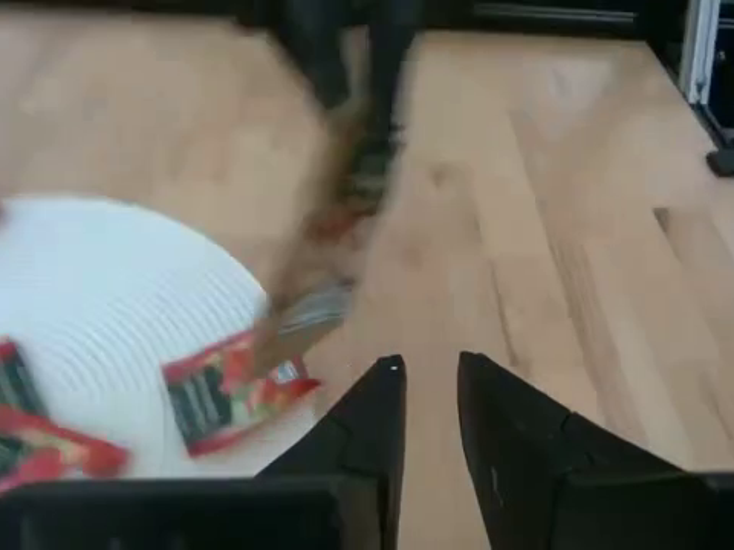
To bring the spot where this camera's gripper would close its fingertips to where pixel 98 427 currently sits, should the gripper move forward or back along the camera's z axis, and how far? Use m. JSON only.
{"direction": "forward", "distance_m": 0.144}

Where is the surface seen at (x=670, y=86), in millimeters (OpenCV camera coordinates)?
(299, -186, 477)

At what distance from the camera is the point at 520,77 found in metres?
0.468

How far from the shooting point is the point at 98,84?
1.379 ft

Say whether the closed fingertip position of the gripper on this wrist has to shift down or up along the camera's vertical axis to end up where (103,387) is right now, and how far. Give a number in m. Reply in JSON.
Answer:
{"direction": "down", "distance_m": 0.040}

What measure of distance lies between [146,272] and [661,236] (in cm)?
36.1

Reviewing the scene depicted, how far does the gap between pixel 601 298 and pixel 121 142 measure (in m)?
0.367

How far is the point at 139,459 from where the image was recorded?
0.245 metres

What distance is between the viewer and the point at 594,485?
0.052 m

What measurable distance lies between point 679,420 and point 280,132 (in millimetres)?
341

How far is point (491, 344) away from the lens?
0.298 metres

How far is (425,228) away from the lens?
0.350 meters

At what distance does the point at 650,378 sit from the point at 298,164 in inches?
11.04

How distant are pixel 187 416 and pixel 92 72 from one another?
13.15 inches

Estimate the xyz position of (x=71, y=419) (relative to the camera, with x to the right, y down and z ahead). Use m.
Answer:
(-0.152, 0.074, 0.255)

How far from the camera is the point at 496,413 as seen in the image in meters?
0.076

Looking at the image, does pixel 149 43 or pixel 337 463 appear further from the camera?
pixel 149 43

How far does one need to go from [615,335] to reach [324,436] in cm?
29.0

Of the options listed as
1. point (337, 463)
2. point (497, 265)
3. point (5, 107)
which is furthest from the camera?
point (5, 107)

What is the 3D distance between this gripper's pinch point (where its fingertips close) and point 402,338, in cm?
18.9

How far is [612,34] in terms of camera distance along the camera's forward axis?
1.708 ft

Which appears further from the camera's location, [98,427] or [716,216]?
[716,216]

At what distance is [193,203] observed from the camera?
13.75 inches

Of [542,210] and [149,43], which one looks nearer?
[542,210]

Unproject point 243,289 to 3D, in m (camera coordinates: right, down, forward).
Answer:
(-0.076, 0.009, 0.309)

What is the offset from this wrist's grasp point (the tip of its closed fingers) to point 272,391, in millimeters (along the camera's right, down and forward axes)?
(-62, 41, 152)

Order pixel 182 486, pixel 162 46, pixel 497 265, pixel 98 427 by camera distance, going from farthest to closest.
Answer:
pixel 162 46 → pixel 497 265 → pixel 98 427 → pixel 182 486
